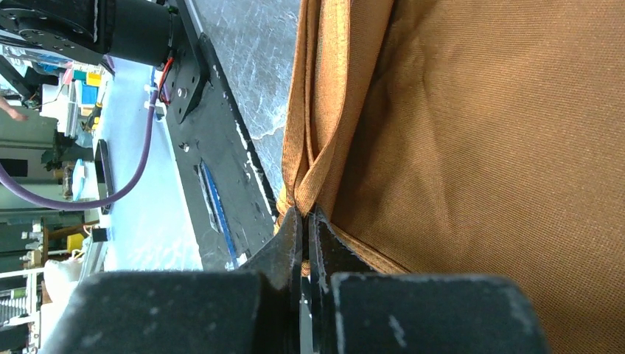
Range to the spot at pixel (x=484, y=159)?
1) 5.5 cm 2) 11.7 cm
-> 2
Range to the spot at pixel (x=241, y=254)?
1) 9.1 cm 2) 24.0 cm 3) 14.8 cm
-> 2
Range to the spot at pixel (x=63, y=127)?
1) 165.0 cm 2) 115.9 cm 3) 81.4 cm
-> 2
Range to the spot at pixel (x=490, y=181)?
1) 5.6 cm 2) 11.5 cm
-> 2
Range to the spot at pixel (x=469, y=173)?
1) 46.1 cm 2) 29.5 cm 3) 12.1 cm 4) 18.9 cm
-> 3
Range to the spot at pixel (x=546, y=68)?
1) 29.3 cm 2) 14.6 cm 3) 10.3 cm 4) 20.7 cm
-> 3
